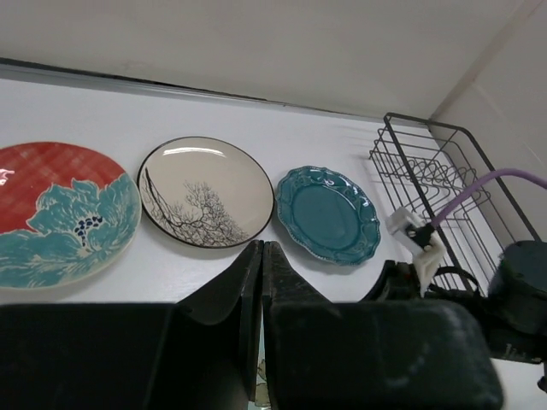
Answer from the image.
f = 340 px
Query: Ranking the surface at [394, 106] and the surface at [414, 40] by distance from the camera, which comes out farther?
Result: The surface at [394, 106], it's more distant.
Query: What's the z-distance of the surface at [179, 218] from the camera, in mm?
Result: Estimated at 496 mm.
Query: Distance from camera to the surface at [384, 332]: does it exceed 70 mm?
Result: no
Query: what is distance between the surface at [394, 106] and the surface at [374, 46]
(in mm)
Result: Close to 218 mm.
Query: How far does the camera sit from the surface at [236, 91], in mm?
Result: Roughly 713 mm from the viewpoint.
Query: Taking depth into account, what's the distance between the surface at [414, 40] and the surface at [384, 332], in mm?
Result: Roughly 837 mm in a straight line.
